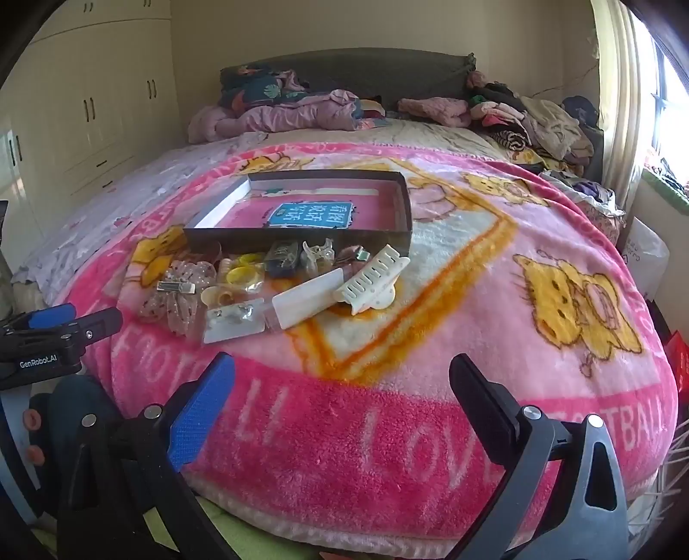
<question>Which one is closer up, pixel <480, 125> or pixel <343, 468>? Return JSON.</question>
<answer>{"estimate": "pixel <343, 468>"}</answer>
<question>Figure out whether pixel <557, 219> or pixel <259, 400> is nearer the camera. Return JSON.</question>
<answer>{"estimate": "pixel <259, 400>"}</answer>
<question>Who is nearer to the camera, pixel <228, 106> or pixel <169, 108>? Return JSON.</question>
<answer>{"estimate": "pixel <228, 106>"}</answer>
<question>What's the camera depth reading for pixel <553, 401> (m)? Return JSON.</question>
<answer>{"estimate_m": 0.155}</answer>
